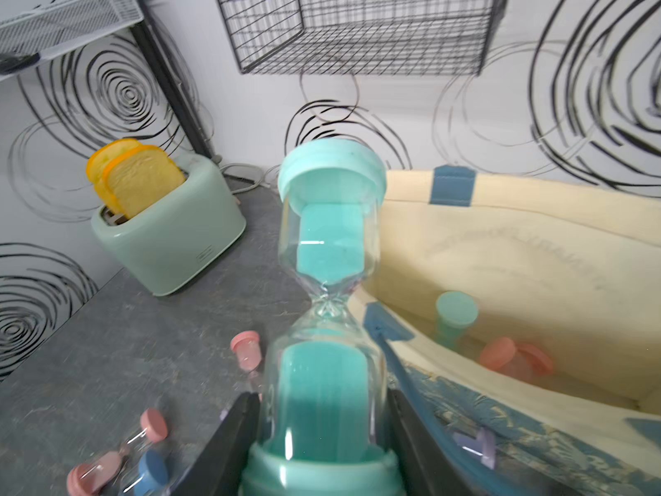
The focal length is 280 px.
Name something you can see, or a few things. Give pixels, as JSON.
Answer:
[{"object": "teal hourglass", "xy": [328, 257]}]

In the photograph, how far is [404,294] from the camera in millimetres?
405

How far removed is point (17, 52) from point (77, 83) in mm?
111

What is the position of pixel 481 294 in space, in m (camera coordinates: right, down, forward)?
(0.182, 0.052, 0.343)

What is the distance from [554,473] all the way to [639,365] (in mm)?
131

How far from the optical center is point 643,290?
0.794 ft

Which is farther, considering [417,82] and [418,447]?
[417,82]

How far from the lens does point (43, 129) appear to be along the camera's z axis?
492 millimetres

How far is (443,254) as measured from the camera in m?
0.33

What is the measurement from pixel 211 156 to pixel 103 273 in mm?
401

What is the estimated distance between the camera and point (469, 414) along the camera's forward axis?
0.30 metres

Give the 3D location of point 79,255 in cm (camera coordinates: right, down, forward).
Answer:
(-55.0, 1.5, 58.5)

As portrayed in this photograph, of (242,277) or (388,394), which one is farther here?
(242,277)

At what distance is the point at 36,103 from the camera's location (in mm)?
476

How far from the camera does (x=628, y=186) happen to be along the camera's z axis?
1.301 feet

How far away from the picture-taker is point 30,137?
0.48 metres

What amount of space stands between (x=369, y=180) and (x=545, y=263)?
27.6 centimetres

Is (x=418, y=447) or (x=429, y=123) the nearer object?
(x=418, y=447)
